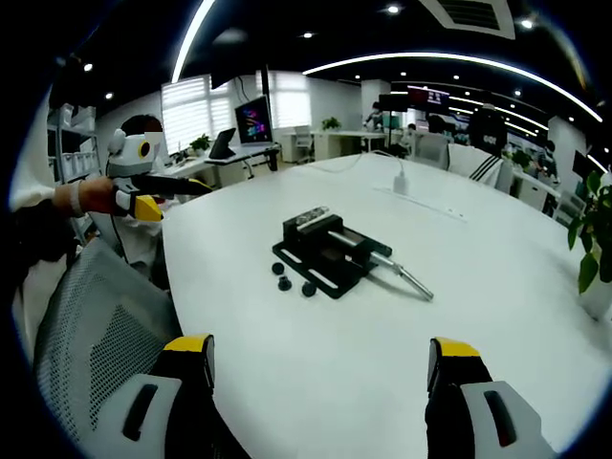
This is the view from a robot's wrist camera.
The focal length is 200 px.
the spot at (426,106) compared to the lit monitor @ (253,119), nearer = The lit monitor @ (253,119)
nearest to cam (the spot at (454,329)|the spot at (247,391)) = The spot at (247,391)
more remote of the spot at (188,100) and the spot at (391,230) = The spot at (188,100)
